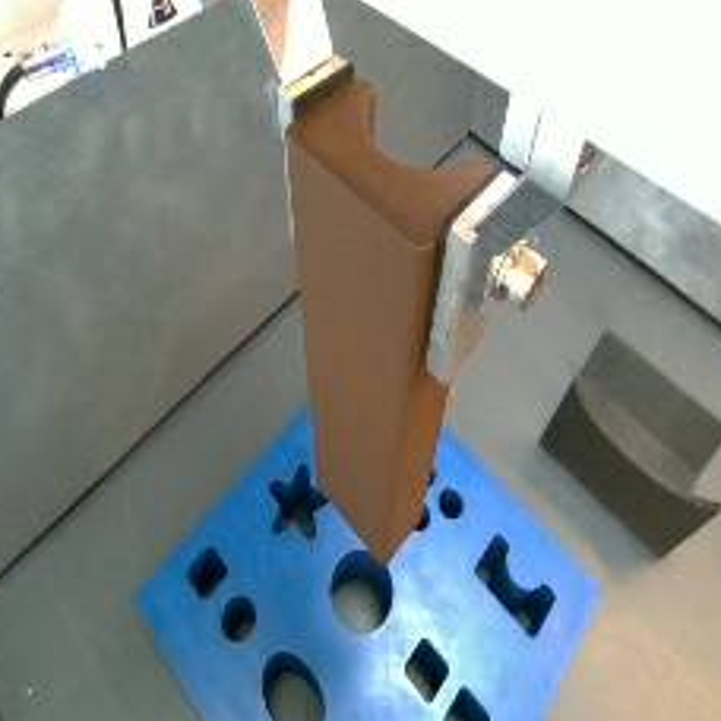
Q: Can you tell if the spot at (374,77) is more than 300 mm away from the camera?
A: yes
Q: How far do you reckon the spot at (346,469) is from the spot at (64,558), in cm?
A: 29.4 cm
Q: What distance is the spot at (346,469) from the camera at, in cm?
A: 20.2 cm
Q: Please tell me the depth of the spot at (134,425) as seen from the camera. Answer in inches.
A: 16.2 in
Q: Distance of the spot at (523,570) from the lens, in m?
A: 0.346 m
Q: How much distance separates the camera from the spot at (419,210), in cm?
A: 11.7 cm
